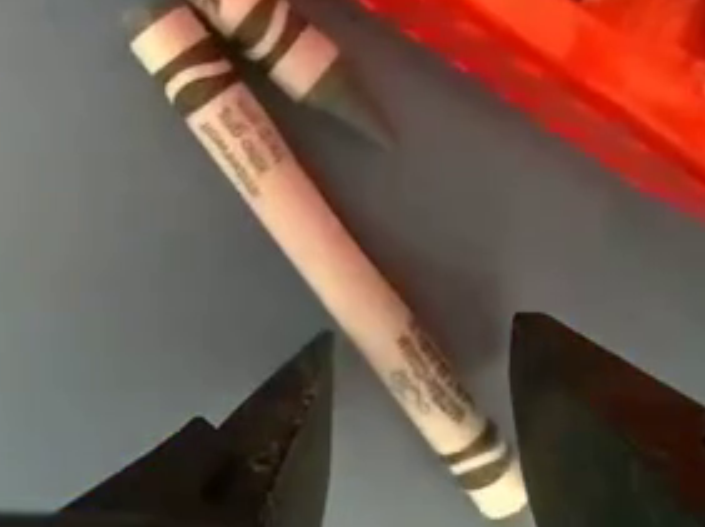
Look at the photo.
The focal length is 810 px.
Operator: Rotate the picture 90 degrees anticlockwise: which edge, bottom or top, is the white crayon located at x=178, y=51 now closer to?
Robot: Bottom.
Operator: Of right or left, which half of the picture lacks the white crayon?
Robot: Right.
